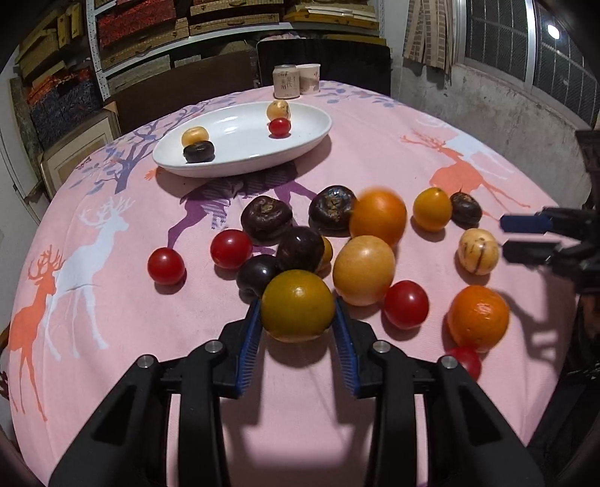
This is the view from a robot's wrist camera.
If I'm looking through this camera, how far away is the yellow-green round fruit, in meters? 0.100
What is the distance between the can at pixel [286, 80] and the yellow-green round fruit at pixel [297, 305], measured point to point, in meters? 0.558
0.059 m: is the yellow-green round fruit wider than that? No
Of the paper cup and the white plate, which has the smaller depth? white plate
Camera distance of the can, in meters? 0.454
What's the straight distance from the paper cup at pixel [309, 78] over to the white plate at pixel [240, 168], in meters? 0.452
